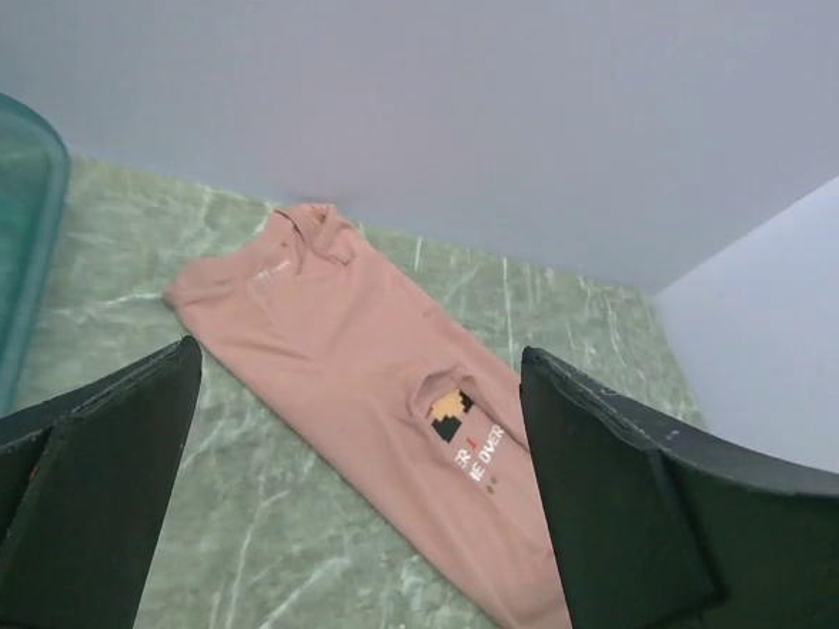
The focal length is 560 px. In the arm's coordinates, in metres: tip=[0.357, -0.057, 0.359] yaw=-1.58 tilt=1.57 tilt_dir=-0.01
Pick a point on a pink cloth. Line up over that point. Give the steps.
Pink cloth: pixel (333, 337)
Going straight down, the gripper lands at: (137, 594)
Offset right in the picture ≈ 0.128 m
Offset up in the picture ≈ 0.258 m
Picture right, in the arm's axes = (cos(yaw), sin(yaw)) = (cos(-1.58), sin(-1.58)) = (-0.009, -1.000)
Picture up, in the arm's axes = (-sin(yaw), cos(yaw)) = (1.000, -0.009)
Move = offset right × picture right + offset up × picture up = 0.128 × (-0.009, -1.000) + 0.258 × (1.000, -0.009) = (0.257, -0.130) m
Target = tip + move = (0.357, -0.057) + (0.257, -0.130) = (0.614, -0.187) m
Length of the move = √(0.257² + (-0.130)²) = 0.288 m
Lined up before moving (within 0.02 m)? 0.288 ≥ 0.02, so no
